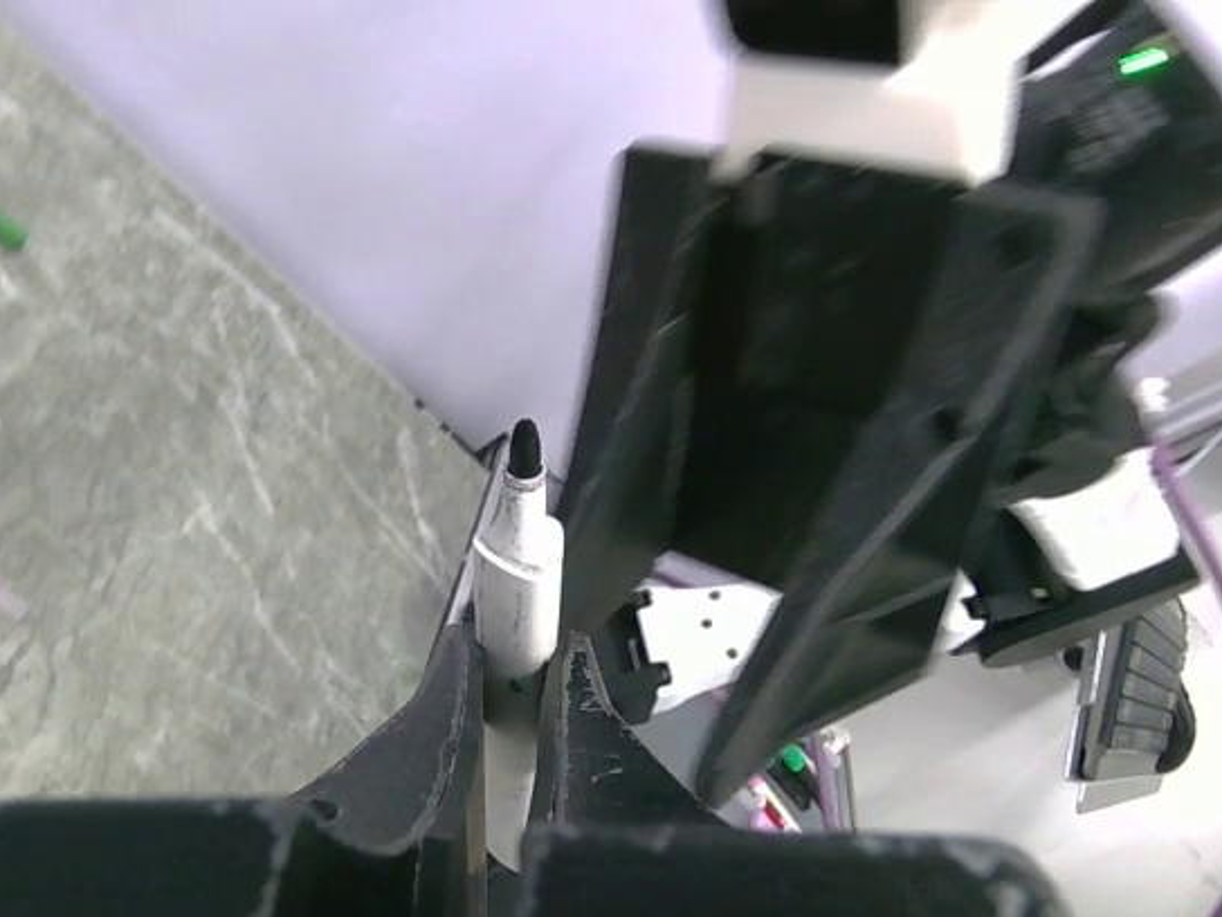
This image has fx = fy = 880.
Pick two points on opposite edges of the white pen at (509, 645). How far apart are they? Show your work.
True span ≈ 1.1 cm
Opposite edges: (481, 645), (555, 645)
Span in the image = 555 - 481 = 74 px
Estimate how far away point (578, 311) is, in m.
0.700
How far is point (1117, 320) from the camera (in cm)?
24.3
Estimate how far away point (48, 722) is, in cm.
38.9
